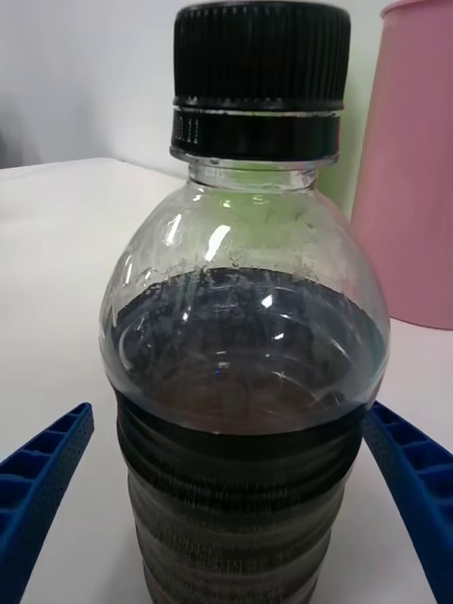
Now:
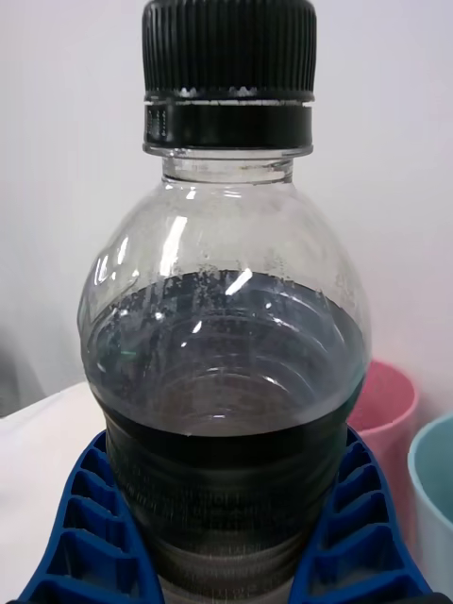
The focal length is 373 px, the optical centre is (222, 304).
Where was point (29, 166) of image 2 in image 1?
out of view
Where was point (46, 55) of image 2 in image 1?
out of view
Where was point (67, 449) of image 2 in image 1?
[82, 192]
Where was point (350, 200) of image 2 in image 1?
out of view
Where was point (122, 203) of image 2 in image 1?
out of view
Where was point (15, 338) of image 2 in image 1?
[23, 116]
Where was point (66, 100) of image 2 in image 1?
out of view
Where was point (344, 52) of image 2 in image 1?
out of view
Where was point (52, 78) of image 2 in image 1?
out of view
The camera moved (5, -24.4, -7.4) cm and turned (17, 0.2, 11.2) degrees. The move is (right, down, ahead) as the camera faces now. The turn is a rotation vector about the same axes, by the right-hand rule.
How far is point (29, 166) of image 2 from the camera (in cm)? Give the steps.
Match in image 1: out of view, so can't triangulate
Estimated depth ≈ 90.4 cm
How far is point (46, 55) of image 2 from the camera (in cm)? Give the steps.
Match in image 1: out of view, so can't triangulate
Estimated depth ≈ 70.8 cm
